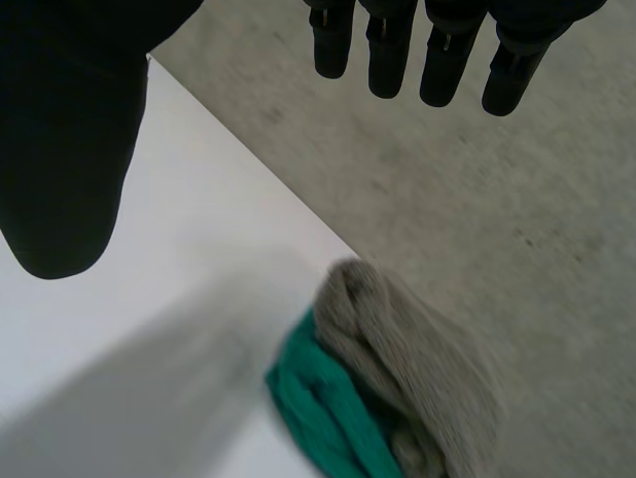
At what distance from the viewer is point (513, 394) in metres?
0.70

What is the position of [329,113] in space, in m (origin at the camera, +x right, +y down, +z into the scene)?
(0.019, -0.200, 0.647)

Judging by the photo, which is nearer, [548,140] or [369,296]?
[369,296]

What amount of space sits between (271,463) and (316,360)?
74 millimetres

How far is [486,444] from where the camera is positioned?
271 millimetres

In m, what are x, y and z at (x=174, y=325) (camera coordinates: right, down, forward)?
(-0.105, 0.063, 0.294)

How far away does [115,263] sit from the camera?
29.7 centimetres

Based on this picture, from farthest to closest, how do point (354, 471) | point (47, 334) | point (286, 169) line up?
1. point (286, 169)
2. point (354, 471)
3. point (47, 334)

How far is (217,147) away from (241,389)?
1.299 ft

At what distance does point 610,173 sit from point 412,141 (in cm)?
28.2

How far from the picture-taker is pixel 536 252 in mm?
632

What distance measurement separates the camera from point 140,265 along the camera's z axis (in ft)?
1.03

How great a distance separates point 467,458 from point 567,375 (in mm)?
534

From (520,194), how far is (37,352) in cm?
62.0

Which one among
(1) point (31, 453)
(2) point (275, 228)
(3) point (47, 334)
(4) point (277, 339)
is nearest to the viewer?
(1) point (31, 453)

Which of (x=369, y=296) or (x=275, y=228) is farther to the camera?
(x=275, y=228)

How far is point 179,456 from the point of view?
22.8 centimetres

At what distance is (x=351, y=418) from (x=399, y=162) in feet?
1.50

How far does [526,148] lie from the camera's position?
59.5 cm

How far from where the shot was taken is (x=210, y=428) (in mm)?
255

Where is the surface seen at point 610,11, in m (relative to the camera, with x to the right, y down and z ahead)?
(0.380, -0.295, 0.528)

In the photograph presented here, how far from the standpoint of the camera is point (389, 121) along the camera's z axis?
0.63m
